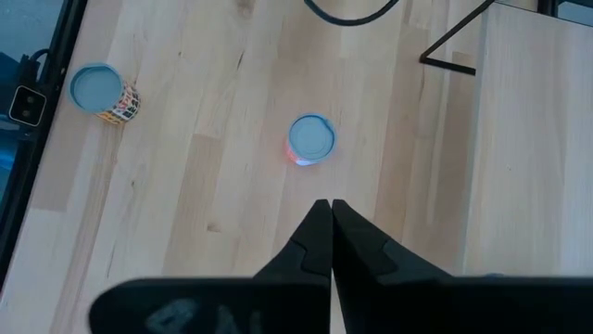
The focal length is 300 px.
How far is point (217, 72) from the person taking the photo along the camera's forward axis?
1.455ft

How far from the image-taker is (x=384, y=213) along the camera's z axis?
1.469ft

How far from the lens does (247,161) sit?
1.422 ft

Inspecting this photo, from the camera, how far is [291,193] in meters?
0.436

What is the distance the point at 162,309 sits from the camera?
3.3cm

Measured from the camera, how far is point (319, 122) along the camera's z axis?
39.8 cm

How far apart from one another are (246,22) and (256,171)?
23.1cm

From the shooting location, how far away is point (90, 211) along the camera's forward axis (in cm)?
40.2

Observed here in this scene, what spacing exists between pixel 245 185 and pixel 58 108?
11.14 inches

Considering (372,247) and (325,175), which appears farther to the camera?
(325,175)

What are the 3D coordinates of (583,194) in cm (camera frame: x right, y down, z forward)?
(31.5, 3.2, 32.0)

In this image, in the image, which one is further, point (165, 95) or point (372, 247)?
point (165, 95)

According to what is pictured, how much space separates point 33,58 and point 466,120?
2.107 ft

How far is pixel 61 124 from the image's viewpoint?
411 mm

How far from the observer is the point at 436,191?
1.511 feet

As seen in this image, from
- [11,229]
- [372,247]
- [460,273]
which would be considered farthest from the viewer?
[11,229]

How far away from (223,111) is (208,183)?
0.352 ft

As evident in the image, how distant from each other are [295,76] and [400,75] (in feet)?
0.565

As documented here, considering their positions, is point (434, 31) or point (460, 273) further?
point (434, 31)

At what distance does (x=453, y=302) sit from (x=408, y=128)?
18.43 inches

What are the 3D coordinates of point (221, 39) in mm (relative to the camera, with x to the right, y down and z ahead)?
(-111, -191, 450)

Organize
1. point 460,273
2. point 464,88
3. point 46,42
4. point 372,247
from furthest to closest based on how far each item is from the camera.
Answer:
point 464,88 → point 46,42 → point 460,273 → point 372,247

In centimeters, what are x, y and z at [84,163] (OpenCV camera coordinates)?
(-29.2, -0.2, 40.8)
